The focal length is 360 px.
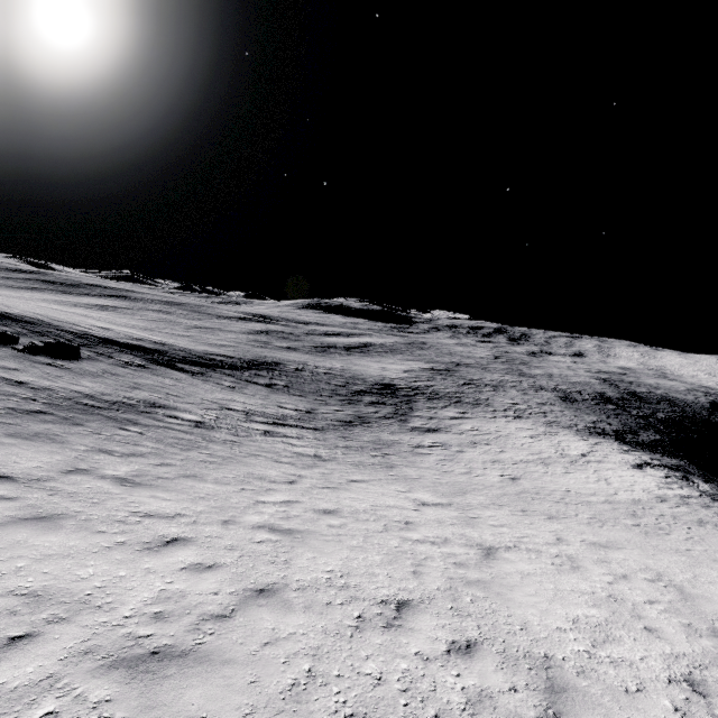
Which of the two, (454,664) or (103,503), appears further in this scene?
(103,503)

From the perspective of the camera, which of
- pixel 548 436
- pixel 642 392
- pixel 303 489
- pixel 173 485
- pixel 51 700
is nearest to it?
pixel 51 700

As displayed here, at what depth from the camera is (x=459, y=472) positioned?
17766mm

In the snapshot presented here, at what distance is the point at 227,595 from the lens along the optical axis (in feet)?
17.0

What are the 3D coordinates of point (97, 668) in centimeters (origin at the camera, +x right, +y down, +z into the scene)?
(-261, 308, 358)

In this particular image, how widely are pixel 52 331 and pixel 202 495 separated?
24.2 metres

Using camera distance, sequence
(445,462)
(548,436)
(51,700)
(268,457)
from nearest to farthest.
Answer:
(51,700) < (268,457) < (445,462) < (548,436)

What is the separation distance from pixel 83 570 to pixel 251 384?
81.8ft

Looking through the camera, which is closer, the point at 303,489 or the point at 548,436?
the point at 303,489

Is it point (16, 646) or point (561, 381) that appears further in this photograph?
point (561, 381)

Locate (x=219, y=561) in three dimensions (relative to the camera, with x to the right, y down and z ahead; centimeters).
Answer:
(-237, 344, 609)

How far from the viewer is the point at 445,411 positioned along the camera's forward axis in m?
33.1

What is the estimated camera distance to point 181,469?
10.6m

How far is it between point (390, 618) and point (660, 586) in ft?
23.3

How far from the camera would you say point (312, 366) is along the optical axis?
4331cm

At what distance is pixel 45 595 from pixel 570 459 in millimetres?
24833

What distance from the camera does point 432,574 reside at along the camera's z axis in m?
7.15

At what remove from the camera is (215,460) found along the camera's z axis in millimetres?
12383

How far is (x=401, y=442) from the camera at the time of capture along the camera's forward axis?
22109 millimetres

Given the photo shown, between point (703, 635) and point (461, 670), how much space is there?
5.24 m

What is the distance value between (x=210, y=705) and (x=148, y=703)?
55cm

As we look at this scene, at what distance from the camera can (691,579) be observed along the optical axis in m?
8.74

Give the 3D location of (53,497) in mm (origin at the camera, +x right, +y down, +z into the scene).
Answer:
(-5974, 2708, 7016)
